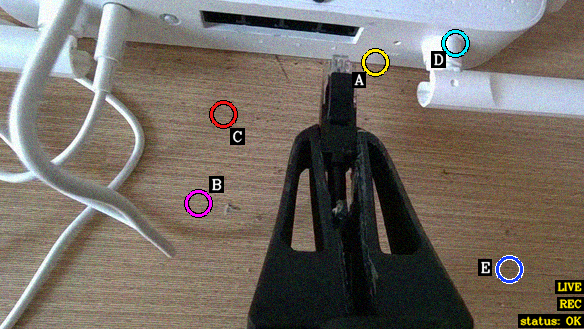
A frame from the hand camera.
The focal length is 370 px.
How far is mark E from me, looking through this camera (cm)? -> 14.5 centimeters
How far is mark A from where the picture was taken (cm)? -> 15.6 centimeters
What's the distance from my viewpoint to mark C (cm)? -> 14.9 centimeters
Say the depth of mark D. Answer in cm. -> 13.1 centimeters
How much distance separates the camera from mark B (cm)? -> 14.1 centimeters
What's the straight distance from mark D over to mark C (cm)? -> 9.1 centimeters
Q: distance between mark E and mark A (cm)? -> 10.0 centimeters
